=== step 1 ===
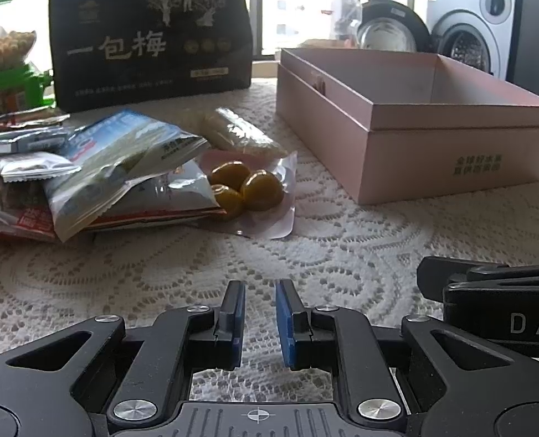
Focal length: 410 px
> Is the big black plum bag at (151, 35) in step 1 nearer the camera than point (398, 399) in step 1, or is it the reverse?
Point (398, 399) in step 1
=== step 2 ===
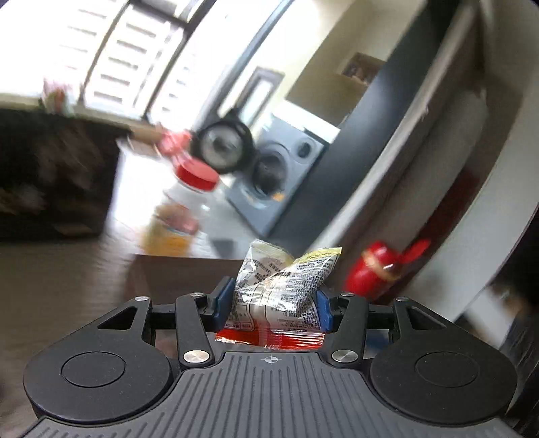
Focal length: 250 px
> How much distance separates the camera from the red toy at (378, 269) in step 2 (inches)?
50 inches
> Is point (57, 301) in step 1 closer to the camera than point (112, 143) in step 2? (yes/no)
Yes
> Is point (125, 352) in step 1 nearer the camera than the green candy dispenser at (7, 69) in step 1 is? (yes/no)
Yes
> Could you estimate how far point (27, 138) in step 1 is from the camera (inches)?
10 inches
